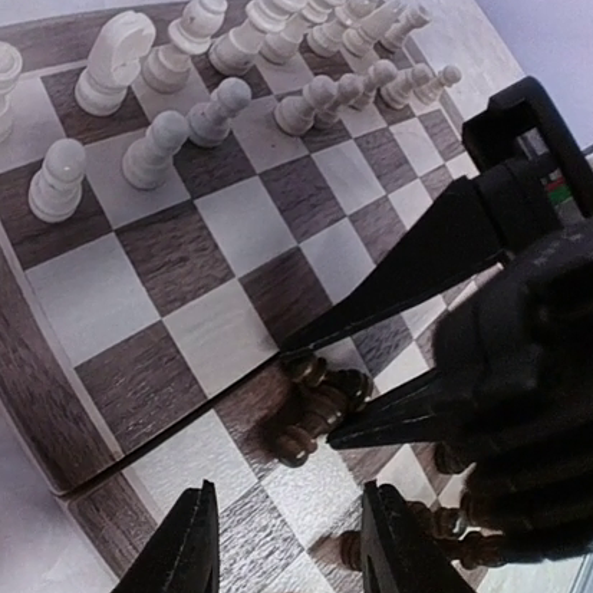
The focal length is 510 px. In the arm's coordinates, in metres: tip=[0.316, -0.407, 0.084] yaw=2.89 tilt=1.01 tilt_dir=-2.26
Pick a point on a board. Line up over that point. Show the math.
Board: pixel (111, 320)
Spot straight below the gripper: (160, 492)
Offset right in the image ≈ -0.027 m
Offset up in the image ≈ 0.048 m
Image right, in the arm's axes = (cos(yaw), sin(yaw)) = (cos(2.89), sin(2.89)) = (-0.969, 0.249)
Image up, in the arm's axes = (-sin(yaw), cos(yaw)) = (-0.249, -0.969)
Move = offset right · image right + offset up · image up = -0.027 · (-0.969, 0.249) + 0.048 · (-0.249, -0.969) = (0.014, -0.053) m
Goal = tip + move = (0.316, -0.407) + (0.014, -0.053) = (0.330, -0.460) m
Length of the move = √(0.014² + (-0.053)²) = 0.055 m
Lined up to begin with (within 0.02 m)? 0.055 ≥ 0.02, so no
